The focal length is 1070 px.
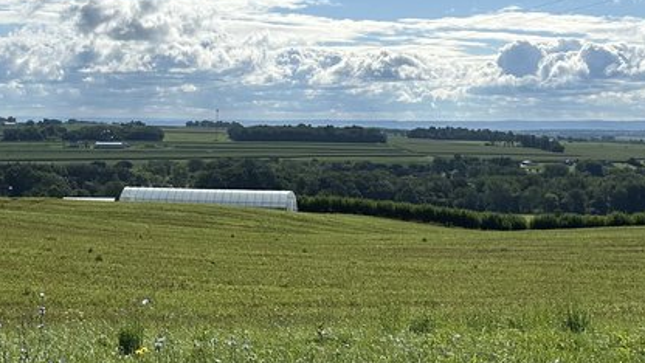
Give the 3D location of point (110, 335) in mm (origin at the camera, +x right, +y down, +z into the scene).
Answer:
(-2081, 1516, 10342)

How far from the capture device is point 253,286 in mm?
25342

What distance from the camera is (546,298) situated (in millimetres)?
24217

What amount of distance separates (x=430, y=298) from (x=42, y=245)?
1580 centimetres

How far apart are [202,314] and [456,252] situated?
2522cm

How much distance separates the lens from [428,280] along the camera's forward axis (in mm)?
29365

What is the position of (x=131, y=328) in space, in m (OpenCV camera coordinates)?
(-1.80, 1.38, 9.89)

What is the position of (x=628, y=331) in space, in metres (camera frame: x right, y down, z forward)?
(3.38, 1.66, 12.06)

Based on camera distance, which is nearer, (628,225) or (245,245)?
(245,245)

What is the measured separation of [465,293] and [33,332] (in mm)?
16167

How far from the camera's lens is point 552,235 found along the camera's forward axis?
5849 centimetres

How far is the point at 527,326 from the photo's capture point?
12.7 m

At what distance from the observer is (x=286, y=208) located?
245 feet

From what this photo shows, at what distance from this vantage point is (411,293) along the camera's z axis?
25.0 metres

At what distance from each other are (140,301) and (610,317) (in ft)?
27.1

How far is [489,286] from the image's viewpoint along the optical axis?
90.7ft

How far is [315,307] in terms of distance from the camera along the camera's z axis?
2112cm

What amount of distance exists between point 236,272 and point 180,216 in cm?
2625

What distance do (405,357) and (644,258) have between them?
33451 mm
